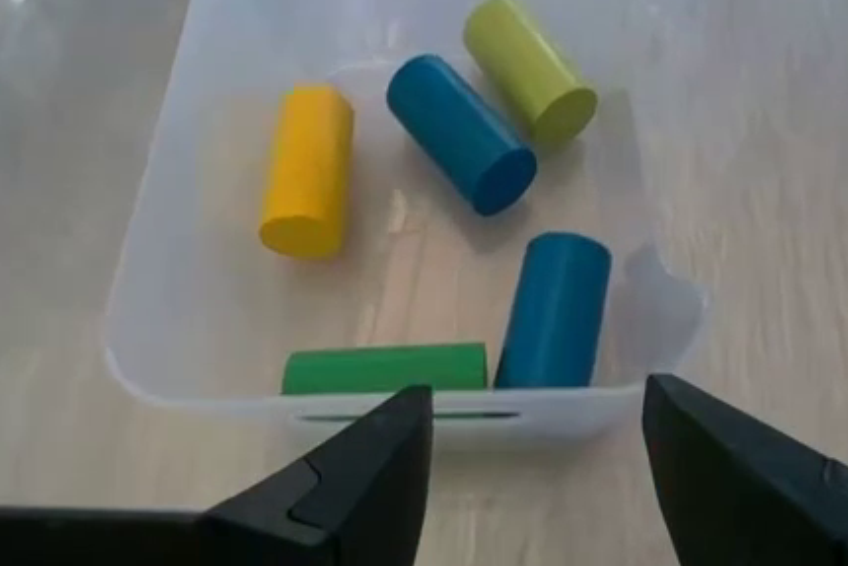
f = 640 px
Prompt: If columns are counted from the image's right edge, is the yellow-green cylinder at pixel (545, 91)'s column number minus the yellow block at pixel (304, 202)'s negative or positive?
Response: Negative.

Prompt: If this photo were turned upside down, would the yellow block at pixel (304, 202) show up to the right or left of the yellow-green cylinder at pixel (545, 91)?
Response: Right.

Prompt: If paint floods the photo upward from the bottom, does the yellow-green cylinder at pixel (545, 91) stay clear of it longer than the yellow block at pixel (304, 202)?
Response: Yes.

